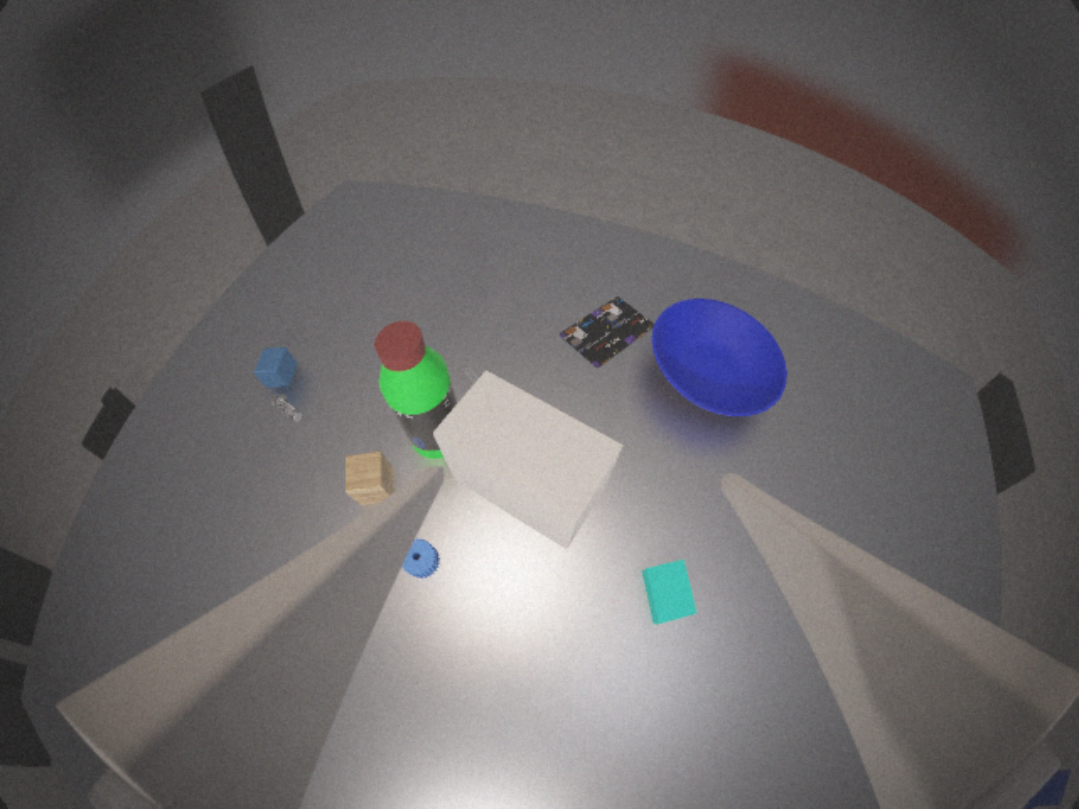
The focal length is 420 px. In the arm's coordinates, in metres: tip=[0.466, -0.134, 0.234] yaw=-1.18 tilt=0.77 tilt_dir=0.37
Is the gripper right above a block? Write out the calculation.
Block: at (526, 457)
Spot straight below the gripper: (557, 569)
Gap right in the picture ≈ -0.024 m
Gap up in the picture ≈ 0.055 m
Picture right, in the arm's axes = (cos(yaw), sin(yaw)) = (cos(-1.18), sin(-1.18)) = (0.381, -0.925)
Picture up, in the arm's axes = (-sin(yaw), cos(yaw)) = (0.925, 0.381)
Move = gap right × picture right + gap up × picture up = -0.024 × (0.381, -0.925) + 0.055 × (0.925, 0.381) = (0.042, 0.043) m
Target = tip + move = (0.466, -0.134) + (0.042, 0.043) = (0.508, -0.091) m
Distance to move = √(0.042² + 0.043²) = 0.060 m
Lined up (within 0.02 m)? 0.060 ≥ 0.02, so no
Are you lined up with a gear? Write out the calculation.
Gear: at (425, 563)
Spot straight below the gripper: (557, 569)
Gap right in the picture ≈ -0.092 m
Gap up in the picture ≈ -0.005 m
Picture right, in the arm's axes = (cos(yaw), sin(yaw)) = (cos(-1.18), sin(-1.18)) = (0.381, -0.925)
Picture up, in the arm's axes = (-sin(yaw), cos(yaw)) = (0.925, 0.381)
Move = gap right × picture right + gap up × picture up = -0.092 × (0.381, -0.925) + (-0.005) × (0.925, 0.381) = (-0.040, 0.083) m
Target = tip + move = (0.466, -0.134) + (-0.040, 0.083) = (0.426, -0.051) m
Distance to move = √((-0.040)² + 0.083²) = 0.092 m
Lined up (within 0.02 m)? 0.092 ≥ 0.02, so no
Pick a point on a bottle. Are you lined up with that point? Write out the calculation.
Bottle: at (415, 385)
Spot straight below the gripper: (557, 569)
Gap right in the picture ≈ -0.095 m
Gap up in the picture ≈ 0.091 m
Picture right, in the arm's axes = (cos(yaw), sin(yaw)) = (cos(-1.18), sin(-1.18)) = (0.381, -0.925)
Picture up, in the arm's axes = (-sin(yaw), cos(yaw)) = (0.925, 0.381)
Move = gap right × picture right + gap up × picture up = -0.095 × (0.381, -0.925) + 0.091 × (0.925, 0.381) = (0.048, 0.123) m
Target = tip + move = (0.466, -0.134) + (0.048, 0.123) = (0.514, -0.011) m
Distance to move = √(0.048² + 0.123²) = 0.132 m
Lined up (within 0.02 m)? 0.132 ≥ 0.02, so no
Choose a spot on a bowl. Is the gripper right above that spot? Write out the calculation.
Bowl: at (719, 358)
Spot straight below the gripper: (557, 569)
Gap right in the picture ≈ 0.154 m
Gap up in the picture ≈ 0.200 m
Picture right, in the arm's axes = (cos(yaw), sin(yaw)) = (cos(-1.18), sin(-1.18)) = (0.381, -0.925)
Picture up, in the arm's axes = (-sin(yaw), cos(yaw)) = (0.925, 0.381)
Move = gap right × picture right + gap up × picture up = 0.154 × (0.381, -0.925) + 0.200 × (0.925, 0.381) = (0.244, -0.066) m
Target = tip + move = (0.466, -0.134) + (0.244, -0.066) = (0.710, -0.200) m
Distance to move = √(0.244² + (-0.066)²) = 0.253 m
Lined up (within 0.02 m)? 0.253 ≥ 0.02, so no
